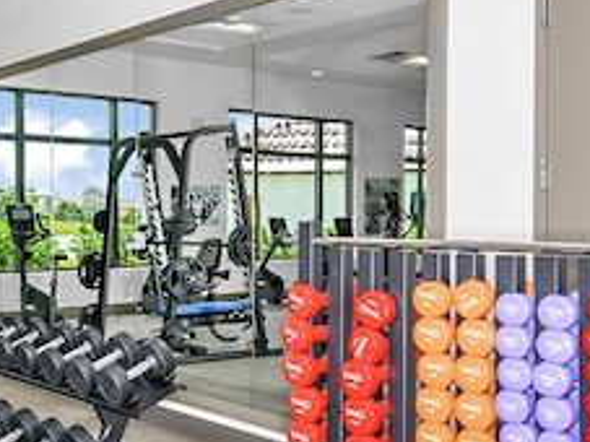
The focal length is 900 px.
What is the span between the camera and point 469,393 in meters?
2.06

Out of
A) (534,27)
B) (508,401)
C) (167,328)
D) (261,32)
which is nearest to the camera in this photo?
(508,401)

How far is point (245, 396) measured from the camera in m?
4.71

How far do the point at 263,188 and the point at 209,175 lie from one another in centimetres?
46

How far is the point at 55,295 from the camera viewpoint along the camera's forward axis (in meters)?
6.36

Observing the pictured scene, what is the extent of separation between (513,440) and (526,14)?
6.16 ft

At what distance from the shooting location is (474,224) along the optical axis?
3.51 metres

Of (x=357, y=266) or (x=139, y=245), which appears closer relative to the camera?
(x=357, y=266)

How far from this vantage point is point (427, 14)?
3.74m

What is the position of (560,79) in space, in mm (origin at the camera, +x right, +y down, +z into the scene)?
(876, -471, 3296)

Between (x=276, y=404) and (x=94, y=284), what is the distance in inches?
80.7

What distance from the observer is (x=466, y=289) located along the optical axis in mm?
2051

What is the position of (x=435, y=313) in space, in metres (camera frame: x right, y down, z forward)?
(0.30, 0.21, 2.08)

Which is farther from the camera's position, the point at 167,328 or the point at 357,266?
the point at 167,328

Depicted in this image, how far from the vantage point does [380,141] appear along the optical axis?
4.14 metres

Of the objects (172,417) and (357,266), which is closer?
(357,266)

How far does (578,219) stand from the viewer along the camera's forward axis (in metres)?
3.22

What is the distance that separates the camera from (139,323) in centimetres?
581

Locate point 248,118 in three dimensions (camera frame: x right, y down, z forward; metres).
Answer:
(-0.26, -0.55, 4.91)

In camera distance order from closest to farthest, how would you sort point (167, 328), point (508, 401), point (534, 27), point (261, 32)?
1. point (508, 401)
2. point (534, 27)
3. point (261, 32)
4. point (167, 328)

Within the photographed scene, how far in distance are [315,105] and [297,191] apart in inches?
17.5

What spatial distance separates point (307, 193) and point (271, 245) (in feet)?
1.57

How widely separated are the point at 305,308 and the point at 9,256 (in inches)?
195
